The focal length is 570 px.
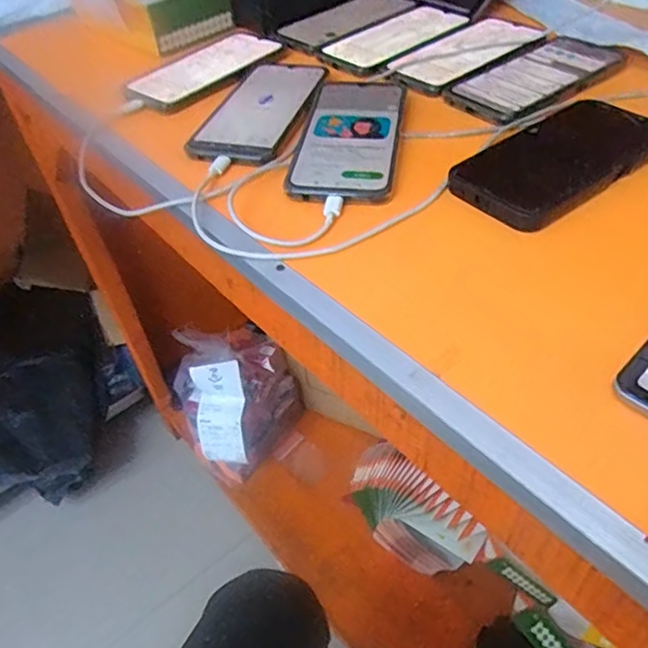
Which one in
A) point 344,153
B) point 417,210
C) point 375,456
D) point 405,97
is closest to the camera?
point 417,210

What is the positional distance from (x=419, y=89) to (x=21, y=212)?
109.7cm

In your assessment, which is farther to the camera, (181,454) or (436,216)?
(181,454)

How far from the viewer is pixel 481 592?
2.855 feet

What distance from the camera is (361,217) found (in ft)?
1.309

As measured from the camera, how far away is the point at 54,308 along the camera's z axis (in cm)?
124.9

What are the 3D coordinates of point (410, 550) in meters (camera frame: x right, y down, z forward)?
(0.130, 0.341, 0.861)

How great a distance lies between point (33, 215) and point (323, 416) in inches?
32.39

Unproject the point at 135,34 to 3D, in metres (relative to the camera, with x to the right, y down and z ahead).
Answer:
(-0.206, -0.317, 0.626)

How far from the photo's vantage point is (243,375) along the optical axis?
3.230ft

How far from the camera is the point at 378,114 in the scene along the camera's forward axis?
474 mm

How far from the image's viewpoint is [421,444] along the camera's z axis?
0.320m

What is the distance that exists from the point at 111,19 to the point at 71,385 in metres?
0.831

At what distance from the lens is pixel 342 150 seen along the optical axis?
1.462ft

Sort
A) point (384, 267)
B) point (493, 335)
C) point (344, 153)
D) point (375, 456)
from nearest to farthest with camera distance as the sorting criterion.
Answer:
point (493, 335) → point (384, 267) → point (344, 153) → point (375, 456)

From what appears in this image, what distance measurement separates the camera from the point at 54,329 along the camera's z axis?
4.151 ft

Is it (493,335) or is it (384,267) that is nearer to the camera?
(493,335)

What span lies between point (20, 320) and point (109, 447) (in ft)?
1.101

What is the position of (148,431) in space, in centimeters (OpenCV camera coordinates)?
(-39.7, 24.3, 129.1)

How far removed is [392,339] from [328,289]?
57 millimetres

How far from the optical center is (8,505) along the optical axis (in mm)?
1159

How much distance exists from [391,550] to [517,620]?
21.6 centimetres
